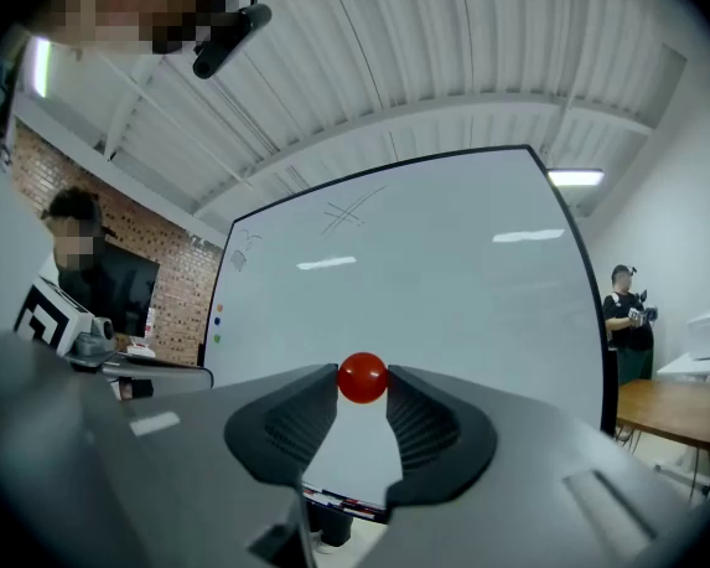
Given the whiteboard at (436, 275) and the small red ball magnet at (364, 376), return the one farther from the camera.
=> The whiteboard
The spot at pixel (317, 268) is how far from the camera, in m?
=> Approximately 0.501 m
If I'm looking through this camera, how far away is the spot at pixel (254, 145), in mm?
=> Approximately 1456 mm
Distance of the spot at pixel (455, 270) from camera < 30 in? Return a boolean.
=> True
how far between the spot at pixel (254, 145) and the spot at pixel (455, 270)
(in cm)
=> Approximately 210.5 cm
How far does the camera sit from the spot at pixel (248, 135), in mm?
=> Approximately 1350 mm
